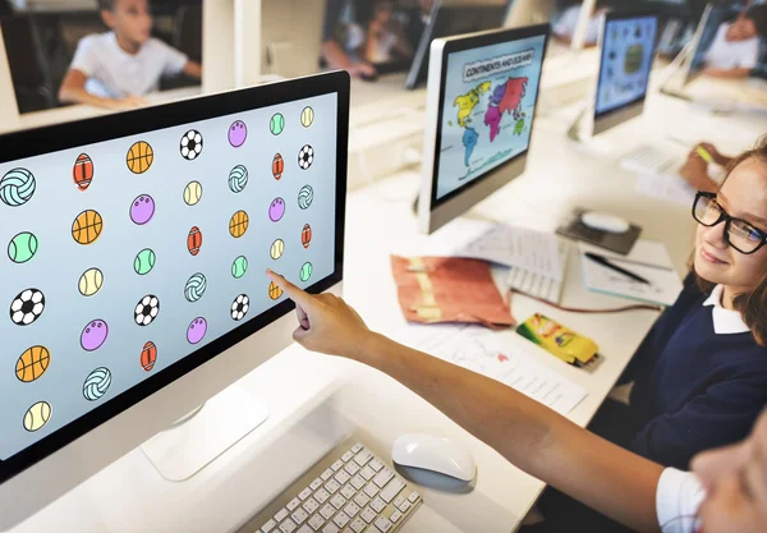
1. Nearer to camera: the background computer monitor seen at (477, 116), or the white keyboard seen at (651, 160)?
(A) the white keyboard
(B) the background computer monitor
B
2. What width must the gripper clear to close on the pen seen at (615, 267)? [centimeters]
1.1 cm
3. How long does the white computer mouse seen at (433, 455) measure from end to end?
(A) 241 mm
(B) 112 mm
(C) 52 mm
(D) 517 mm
B
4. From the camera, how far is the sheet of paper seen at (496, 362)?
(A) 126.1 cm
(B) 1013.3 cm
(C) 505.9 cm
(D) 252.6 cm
A
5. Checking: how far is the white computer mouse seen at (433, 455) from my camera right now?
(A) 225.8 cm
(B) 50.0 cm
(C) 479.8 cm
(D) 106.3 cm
D
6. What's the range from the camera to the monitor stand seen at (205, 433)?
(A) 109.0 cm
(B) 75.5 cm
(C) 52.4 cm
A
